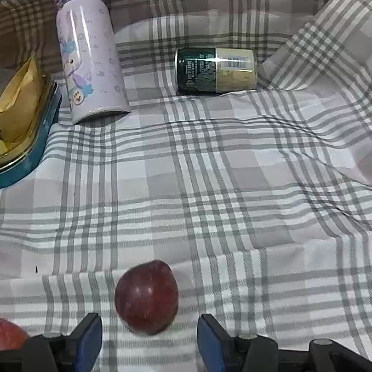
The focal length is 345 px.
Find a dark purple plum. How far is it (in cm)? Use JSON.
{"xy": [147, 296], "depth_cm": 19.4}
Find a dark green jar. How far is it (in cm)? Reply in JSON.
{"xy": [216, 71], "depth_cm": 36.2}
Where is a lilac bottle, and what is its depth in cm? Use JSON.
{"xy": [90, 55], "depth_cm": 33.4}
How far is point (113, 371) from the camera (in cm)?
19.4
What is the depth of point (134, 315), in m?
0.195
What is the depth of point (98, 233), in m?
0.261
